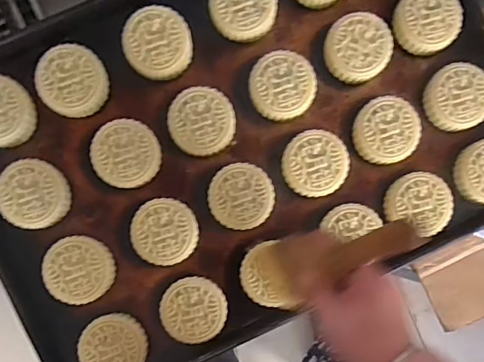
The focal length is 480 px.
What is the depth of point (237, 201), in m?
0.519
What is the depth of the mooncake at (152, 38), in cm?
51.7
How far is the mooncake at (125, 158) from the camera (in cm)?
52.2
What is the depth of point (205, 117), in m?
0.511
